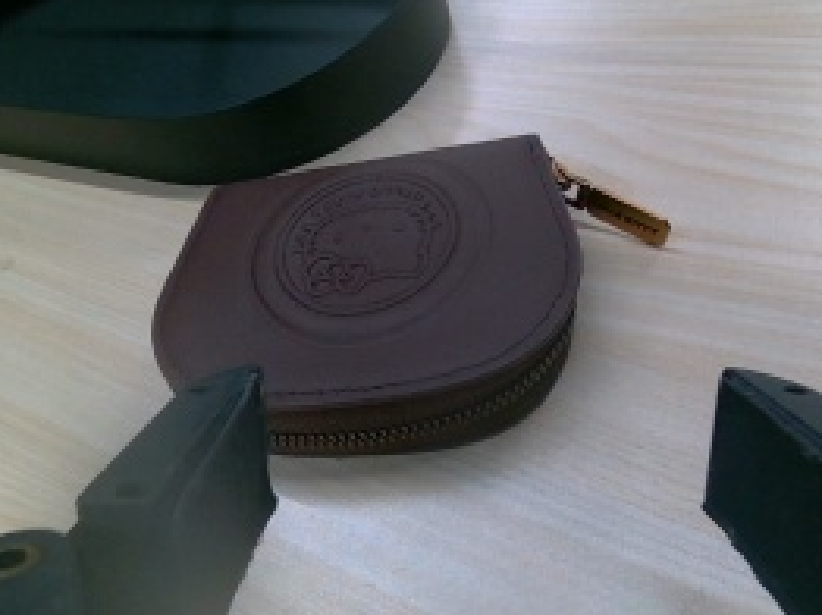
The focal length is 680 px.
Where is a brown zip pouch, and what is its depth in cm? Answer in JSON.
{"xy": [378, 277], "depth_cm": 16.8}
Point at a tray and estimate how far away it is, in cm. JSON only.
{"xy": [167, 86], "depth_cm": 29.5}
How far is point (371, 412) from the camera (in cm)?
15.1
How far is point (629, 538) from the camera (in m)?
0.144
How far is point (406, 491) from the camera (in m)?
0.163
